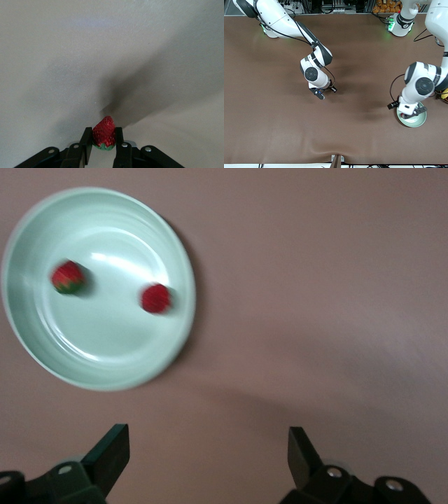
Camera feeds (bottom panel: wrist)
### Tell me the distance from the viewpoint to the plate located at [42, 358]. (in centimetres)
Looks like 28.8 cm.

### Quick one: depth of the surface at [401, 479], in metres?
Roughly 0.098 m.

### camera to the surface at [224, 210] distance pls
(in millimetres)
About 273 mm.

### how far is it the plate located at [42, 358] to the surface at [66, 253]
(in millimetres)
About 115 mm.

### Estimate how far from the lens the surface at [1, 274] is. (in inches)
Roughly 12.0 in.

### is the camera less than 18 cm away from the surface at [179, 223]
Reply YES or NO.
NO.

